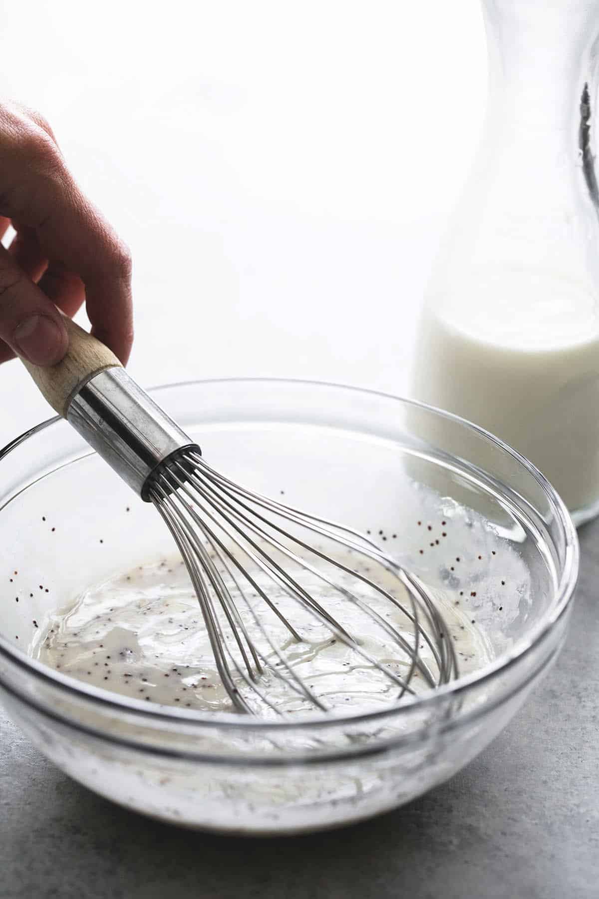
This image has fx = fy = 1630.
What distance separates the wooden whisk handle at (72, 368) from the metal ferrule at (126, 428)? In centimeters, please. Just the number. 2.7
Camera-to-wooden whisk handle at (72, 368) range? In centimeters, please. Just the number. 48.7
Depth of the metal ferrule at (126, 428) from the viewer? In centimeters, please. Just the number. 47.7
